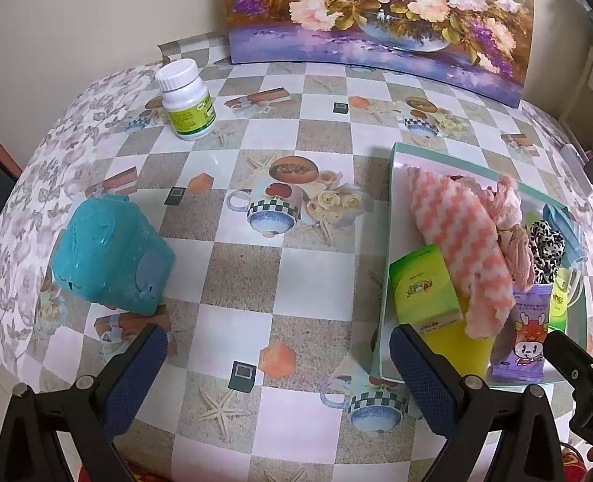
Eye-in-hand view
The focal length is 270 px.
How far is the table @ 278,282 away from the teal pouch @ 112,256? around 136 millimetres
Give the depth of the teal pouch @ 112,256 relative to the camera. around 150 millimetres
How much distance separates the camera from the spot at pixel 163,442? around 159 millimetres
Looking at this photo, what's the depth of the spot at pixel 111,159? around 311 millimetres
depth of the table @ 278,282 around 226 millimetres
